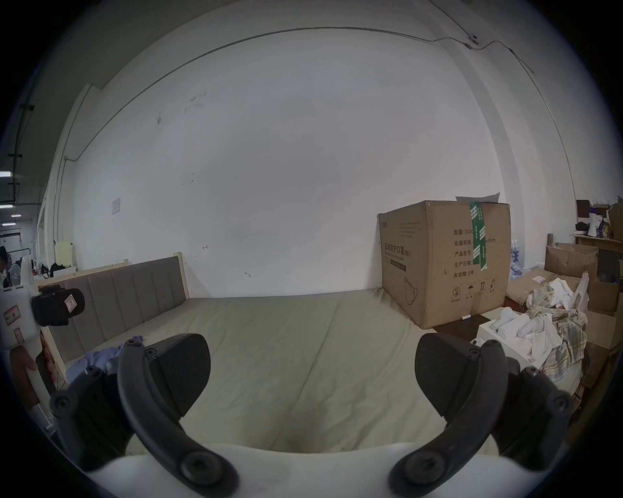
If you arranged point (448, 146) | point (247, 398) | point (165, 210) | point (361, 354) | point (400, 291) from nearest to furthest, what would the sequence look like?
1. point (247, 398)
2. point (361, 354)
3. point (400, 291)
4. point (448, 146)
5. point (165, 210)

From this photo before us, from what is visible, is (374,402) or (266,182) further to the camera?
(266,182)

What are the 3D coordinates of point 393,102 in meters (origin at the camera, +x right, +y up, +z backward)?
(0.642, 1.150, -1.053)

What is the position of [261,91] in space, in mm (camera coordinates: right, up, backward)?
(-417, 1310, -1124)

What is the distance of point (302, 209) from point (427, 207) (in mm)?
796

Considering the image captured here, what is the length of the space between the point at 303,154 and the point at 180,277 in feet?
4.31

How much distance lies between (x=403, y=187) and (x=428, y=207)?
0.67 metres

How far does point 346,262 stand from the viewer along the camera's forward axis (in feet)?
3.98

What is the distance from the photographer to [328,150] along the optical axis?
114.3 centimetres

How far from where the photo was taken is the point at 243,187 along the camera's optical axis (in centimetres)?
120.4

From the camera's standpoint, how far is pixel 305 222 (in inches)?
47.41

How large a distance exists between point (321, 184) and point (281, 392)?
113.6 cm

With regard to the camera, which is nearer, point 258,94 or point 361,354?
point 361,354

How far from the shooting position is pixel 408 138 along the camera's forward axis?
1.08 metres

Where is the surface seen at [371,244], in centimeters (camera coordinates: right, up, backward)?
(40.5, 3.4, -119.5)

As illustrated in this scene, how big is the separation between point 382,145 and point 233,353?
1474 mm

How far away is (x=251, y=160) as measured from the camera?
1.18m

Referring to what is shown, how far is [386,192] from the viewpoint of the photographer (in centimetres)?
114.7

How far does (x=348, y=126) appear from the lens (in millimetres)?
1112

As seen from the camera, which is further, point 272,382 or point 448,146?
point 448,146

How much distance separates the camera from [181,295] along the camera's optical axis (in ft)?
3.87

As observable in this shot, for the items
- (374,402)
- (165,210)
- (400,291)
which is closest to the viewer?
(374,402)

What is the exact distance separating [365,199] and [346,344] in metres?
0.91
